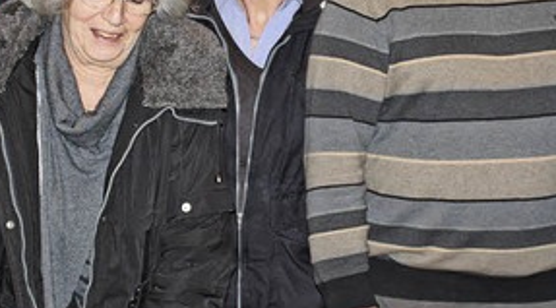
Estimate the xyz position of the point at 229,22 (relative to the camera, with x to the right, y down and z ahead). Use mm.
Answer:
(-98, -265, 2665)

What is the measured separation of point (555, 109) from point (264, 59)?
0.58 metres

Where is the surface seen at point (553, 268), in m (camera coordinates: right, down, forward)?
(0.50, 0.21, 2.42)

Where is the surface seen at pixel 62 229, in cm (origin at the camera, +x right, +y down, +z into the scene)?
(-38, 13, 236)

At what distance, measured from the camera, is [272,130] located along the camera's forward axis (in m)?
2.55

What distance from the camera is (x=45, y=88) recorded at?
2.38 metres

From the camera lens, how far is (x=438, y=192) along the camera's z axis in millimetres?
2365

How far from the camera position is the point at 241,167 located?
2551 millimetres

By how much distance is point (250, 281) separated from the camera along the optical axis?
256 cm

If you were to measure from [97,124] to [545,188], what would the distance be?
2.67ft

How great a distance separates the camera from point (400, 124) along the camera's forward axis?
7.81 ft

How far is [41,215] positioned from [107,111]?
0.22 metres

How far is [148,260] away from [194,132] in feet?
0.80

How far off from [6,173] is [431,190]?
2.45 ft

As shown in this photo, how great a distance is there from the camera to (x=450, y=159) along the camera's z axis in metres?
2.36

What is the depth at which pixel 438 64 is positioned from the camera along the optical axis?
235 centimetres

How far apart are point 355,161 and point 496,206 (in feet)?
0.87

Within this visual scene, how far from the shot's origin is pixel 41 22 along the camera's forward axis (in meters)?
2.46
